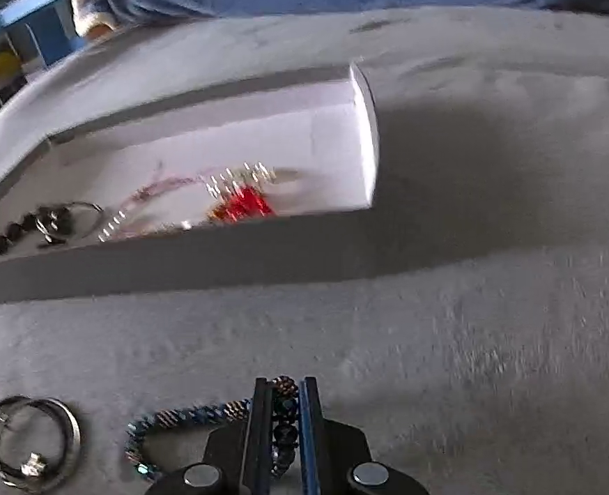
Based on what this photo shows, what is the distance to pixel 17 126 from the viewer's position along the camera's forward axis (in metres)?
0.53

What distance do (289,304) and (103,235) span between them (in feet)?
0.45

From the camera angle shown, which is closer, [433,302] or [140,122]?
[433,302]

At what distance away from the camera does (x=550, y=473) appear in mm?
105

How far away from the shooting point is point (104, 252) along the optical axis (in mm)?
184

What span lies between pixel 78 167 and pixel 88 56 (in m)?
0.54

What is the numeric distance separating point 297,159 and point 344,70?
9.1cm

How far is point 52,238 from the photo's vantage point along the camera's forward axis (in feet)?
0.81

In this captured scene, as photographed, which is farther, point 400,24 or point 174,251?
point 400,24

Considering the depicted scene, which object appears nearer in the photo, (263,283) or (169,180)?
(263,283)

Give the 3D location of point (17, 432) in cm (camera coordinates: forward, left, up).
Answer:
(14.7, 12.8, -8.0)

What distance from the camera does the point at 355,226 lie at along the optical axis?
0.17 meters

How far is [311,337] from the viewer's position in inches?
6.52

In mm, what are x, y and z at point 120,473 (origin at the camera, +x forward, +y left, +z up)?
(129, 66, -81)

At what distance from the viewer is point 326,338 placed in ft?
0.54

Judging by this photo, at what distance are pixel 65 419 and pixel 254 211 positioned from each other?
13.5cm

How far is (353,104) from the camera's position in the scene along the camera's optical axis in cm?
31.6

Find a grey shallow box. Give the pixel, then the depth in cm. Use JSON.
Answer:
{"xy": [161, 267], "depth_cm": 18.9}

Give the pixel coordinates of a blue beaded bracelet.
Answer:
(181,424)
